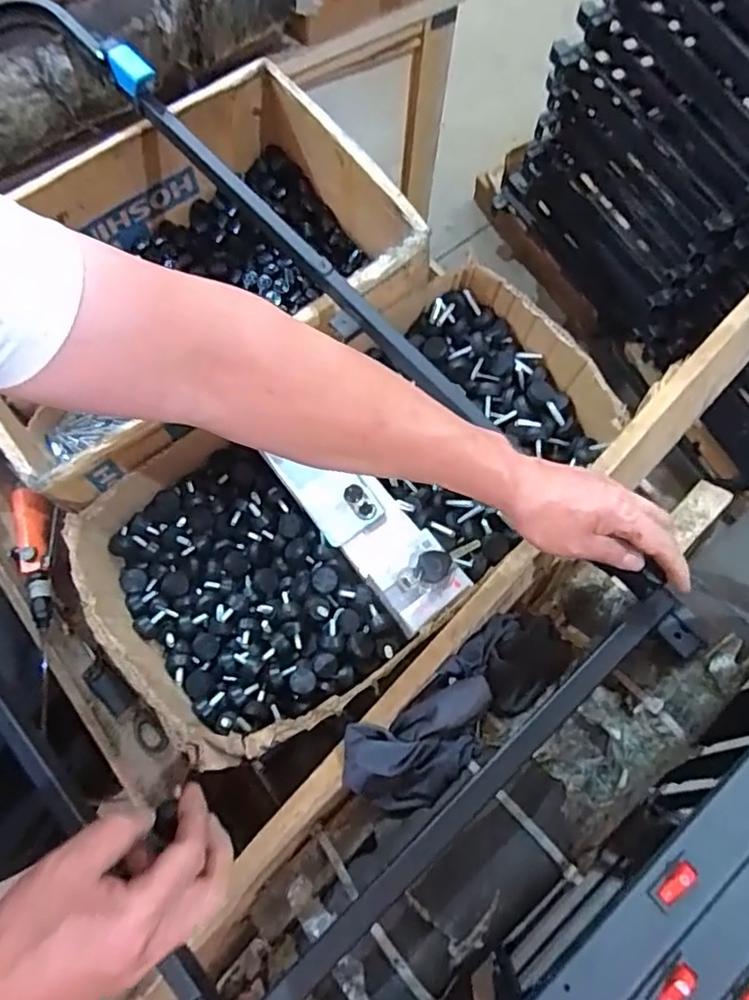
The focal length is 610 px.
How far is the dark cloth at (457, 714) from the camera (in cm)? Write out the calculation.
Opposite edges: (350, 791), (560, 634)
True span across the view ~ 23.5 cm
Span in the image = sqrt((560 - 350)**2 + (791 - 634)**2) = 262 px
Distance = focal length * true span / span in the image = 610 * 23.5 / 262 = 54.7 cm
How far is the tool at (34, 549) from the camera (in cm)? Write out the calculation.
Opposite edges: (30, 489), (39, 629)
True span across the view ~ 17.3 cm
Span in the image = sqrt((39 - 30)**2 + (629 - 489)**2) = 140 px
Distance = focal length * true span / span in the image = 610 * 17.3 / 140 = 75.4 cm
